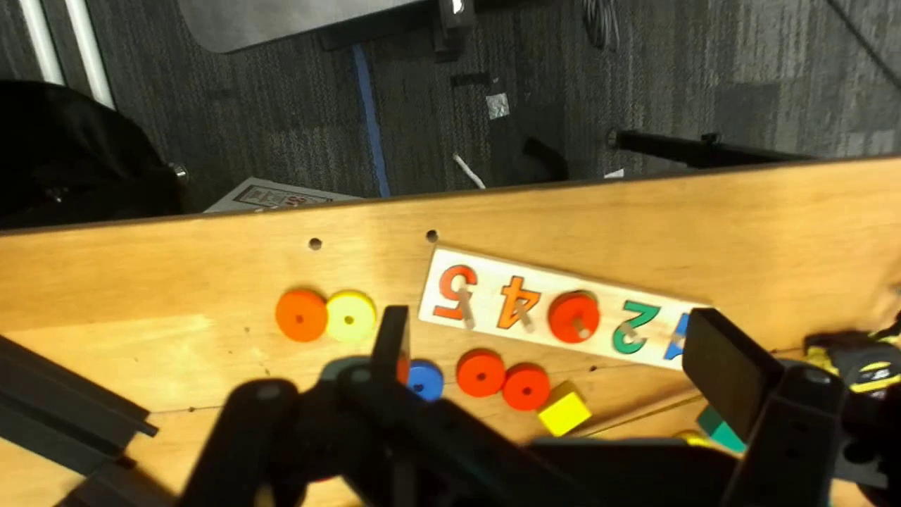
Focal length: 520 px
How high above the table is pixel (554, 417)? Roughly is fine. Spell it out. fifteen millimetres
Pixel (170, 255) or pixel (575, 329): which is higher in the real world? pixel (575, 329)
